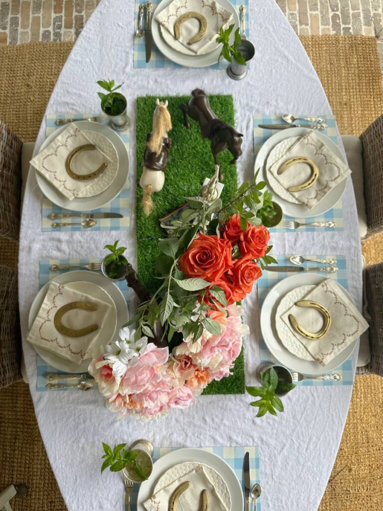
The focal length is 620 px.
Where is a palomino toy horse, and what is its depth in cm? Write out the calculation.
Pixel: (155, 154)
Edges: (146, 214), (166, 101)
Apparent size = √((166 - 146)² + (214 - 101)²) = 115 px
Real size ≈ 30.0 cm
Depth = focal length × real size / apparent size = 620 × 30.0 / 115 = 161.7 cm
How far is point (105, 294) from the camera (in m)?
1.735
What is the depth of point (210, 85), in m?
1.864
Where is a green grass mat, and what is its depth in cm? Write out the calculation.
Pixel: (181, 187)
Edges: (174, 98), (205, 391)
Apparent size = √((205 - 174)² + (391 - 98)²) = 295 px
Real size ≈ 87.0 cm
Depth = focal length × real size / apparent size = 620 × 87.0 / 295 = 182.8 cm
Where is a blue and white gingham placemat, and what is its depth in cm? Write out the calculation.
Pixel: (49, 277)
Edges: (38, 390), (90, 258)
Apparent size = √((90 - 38)² + (390 - 258)²) = 142 px
Real size ≈ 40.5 cm
Depth = focal length × real size / apparent size = 620 × 40.5 / 142 = 176.8 cm
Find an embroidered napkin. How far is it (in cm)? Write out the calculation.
Pixel: (338, 325)
Edges: (325, 279), (328, 361)
Apparent size = √((328 - 325)² + (361 - 279)²) = 82 px
Real size ≈ 23.4 cm
Depth = focal length × real size / apparent size = 620 × 23.4 / 82 = 176.9 cm
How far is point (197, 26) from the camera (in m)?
1.848
